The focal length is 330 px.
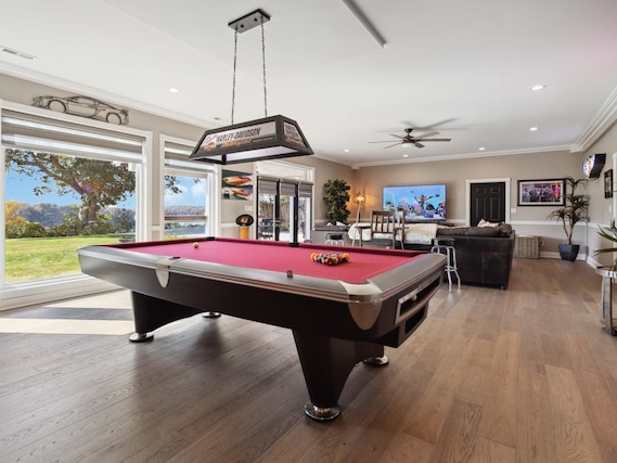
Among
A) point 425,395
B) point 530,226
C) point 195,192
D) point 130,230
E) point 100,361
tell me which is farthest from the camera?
point 530,226

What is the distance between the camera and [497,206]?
8.63 m

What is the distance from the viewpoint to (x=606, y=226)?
5.90 meters

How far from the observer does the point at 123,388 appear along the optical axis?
200cm

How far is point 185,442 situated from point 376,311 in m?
1.10

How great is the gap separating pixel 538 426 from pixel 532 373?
687mm

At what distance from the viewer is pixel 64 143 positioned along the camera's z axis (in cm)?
395

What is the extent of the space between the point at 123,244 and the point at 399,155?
7637 mm

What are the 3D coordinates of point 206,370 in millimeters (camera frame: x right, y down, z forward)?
(-705, 958, 2264)

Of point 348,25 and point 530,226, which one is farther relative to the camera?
point 530,226

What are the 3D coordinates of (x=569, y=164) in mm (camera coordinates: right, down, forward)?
(6033, -1557, 7849)

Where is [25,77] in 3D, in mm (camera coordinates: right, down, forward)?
(-3145, -1711, 3576)

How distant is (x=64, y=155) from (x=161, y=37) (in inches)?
90.8

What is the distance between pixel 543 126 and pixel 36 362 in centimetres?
770

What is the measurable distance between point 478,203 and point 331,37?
739 centimetres

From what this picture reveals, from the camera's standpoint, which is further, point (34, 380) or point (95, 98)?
point (95, 98)

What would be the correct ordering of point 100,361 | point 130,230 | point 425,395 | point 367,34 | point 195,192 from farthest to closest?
1. point 195,192
2. point 130,230
3. point 367,34
4. point 100,361
5. point 425,395

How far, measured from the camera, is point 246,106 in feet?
16.0

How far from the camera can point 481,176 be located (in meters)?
8.76

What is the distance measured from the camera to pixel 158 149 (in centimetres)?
497

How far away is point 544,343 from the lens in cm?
284

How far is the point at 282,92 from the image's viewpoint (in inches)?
169

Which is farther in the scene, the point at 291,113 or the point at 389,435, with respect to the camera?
the point at 291,113
